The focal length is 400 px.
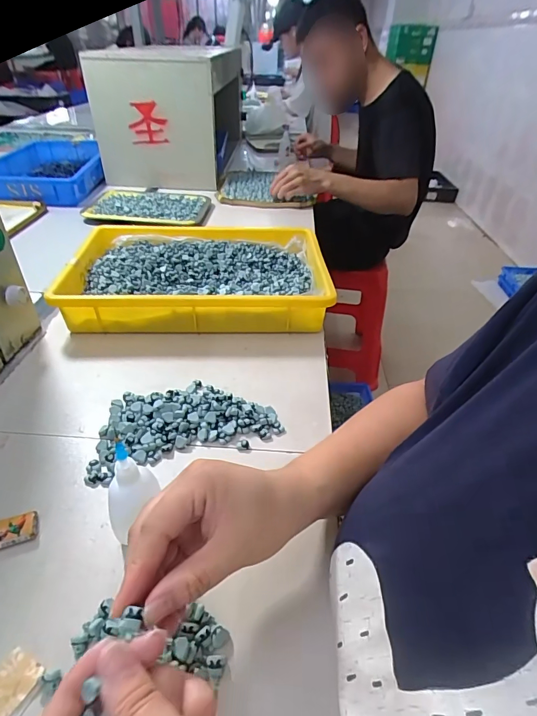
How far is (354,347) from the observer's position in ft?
6.60

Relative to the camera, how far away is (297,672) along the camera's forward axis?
0.856ft

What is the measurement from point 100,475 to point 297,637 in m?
0.21

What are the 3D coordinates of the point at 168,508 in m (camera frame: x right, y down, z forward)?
(-0.055, 0.083, 0.221)

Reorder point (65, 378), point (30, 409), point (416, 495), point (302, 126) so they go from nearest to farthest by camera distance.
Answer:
point (416, 495), point (30, 409), point (65, 378), point (302, 126)

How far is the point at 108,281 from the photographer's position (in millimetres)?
586

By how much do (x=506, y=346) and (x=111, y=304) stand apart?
1.439ft

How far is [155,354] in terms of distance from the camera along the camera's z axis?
1.722 feet

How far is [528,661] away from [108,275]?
60.9 cm

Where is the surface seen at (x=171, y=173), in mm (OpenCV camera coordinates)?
(-265, -506, 1100)

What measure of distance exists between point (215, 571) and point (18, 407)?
332mm

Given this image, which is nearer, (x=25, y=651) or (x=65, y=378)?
(x=25, y=651)

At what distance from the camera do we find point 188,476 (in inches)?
9.18

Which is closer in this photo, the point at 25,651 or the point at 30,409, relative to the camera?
the point at 25,651

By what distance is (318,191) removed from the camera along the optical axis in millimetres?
1004

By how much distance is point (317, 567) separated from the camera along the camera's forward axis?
0.31 m

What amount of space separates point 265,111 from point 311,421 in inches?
64.83

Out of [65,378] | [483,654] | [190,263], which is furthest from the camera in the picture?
[190,263]

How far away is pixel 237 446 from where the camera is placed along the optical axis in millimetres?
403

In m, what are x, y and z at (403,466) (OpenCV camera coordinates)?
(0.085, 0.068, 0.254)

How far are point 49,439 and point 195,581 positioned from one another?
26.7cm

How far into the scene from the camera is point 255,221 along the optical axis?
1024 mm

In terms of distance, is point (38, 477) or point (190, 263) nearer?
point (38, 477)
